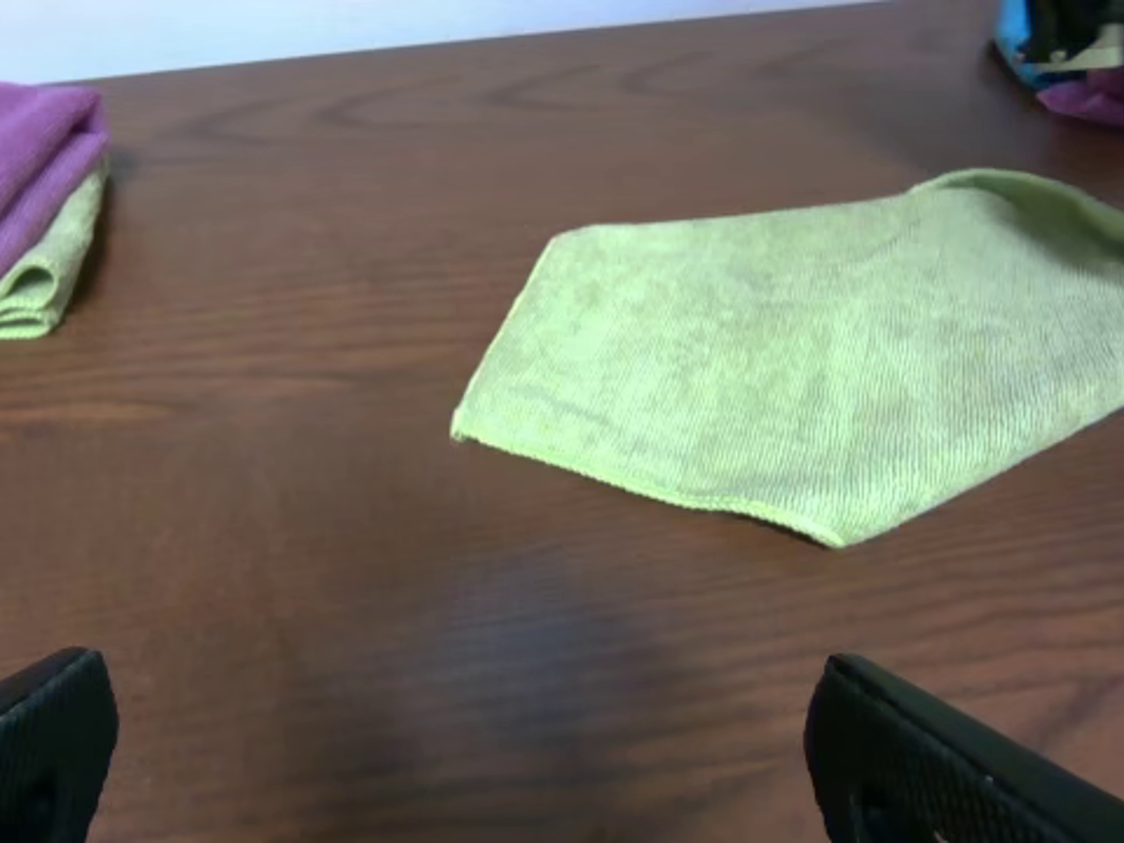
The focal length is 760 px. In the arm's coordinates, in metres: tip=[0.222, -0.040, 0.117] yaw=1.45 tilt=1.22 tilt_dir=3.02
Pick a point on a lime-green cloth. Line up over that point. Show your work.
Lime-green cloth: pixel (790, 366)
Spot straight below the gripper: below the image
Error right in the image ≈ 0.142 m
Error up in the image ≈ 0.200 m
Image right, in the arm's axes = (cos(yaw), sin(yaw)) = (cos(1.45), sin(1.45)) = (0.121, 0.993)
Image up, in the arm's axes = (-sin(yaw), cos(yaw)) = (-0.993, 0.121)
Move = error right · image right + error up · image up = 0.142 · (0.121, 0.993) + 0.200 · (-0.993, 0.121) = (-0.181, 0.165) m
Target = tip + move = (0.222, -0.040) + (-0.181, 0.165) = (0.041, 0.125) m
Distance to move = √((-0.181)² + 0.165²) = 0.245 m
Lined up to begin with (within 0.02 m)? 0.245 ≥ 0.02, so no
